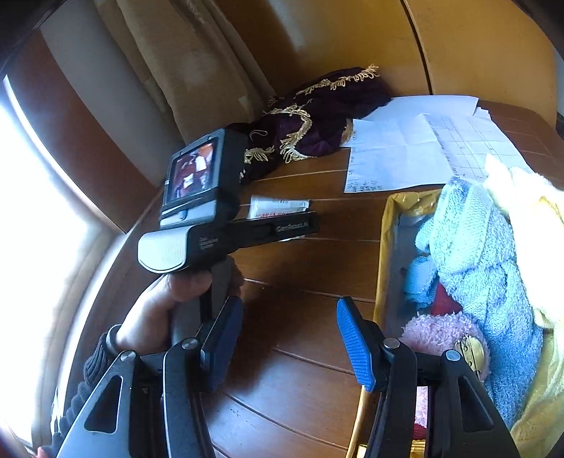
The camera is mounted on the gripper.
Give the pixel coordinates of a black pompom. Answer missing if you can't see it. missing
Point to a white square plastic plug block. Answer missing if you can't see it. missing
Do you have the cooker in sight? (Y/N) N
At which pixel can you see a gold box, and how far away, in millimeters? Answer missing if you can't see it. (385, 255), 139 mm
